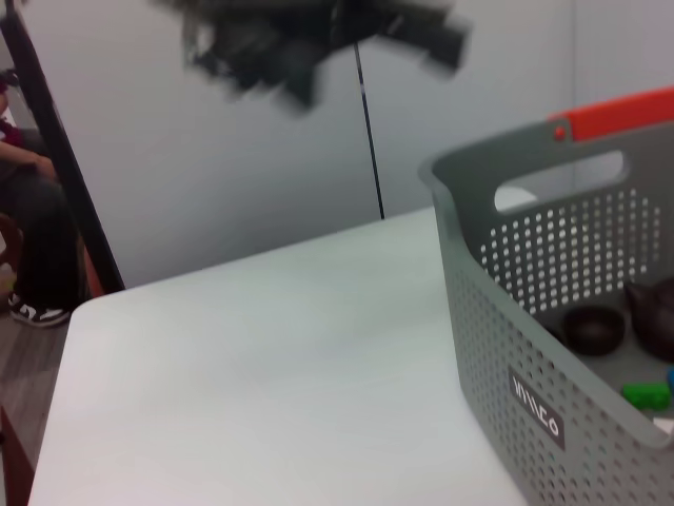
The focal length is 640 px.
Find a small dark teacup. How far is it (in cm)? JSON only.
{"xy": [596, 328], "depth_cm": 53.5}
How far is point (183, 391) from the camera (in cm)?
59.0
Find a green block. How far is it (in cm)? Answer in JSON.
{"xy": [645, 396], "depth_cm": 47.6}
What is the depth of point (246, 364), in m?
0.609
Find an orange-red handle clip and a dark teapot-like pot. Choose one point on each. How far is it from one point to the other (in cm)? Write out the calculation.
Orange-red handle clip: pixel (621, 111), depth ≈ 48.7 cm
Dark teapot-like pot: pixel (657, 315), depth ≈ 49.9 cm
Offset in the image plane ≈ 15.9 cm
Depth offset = 49.9 − 48.7 = 1.2 cm
Straight-line distance = √(offset in the image plane² + depth offset²) = √(15.9² + 1.2²) = 15.9 cm
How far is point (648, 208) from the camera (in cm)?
52.3
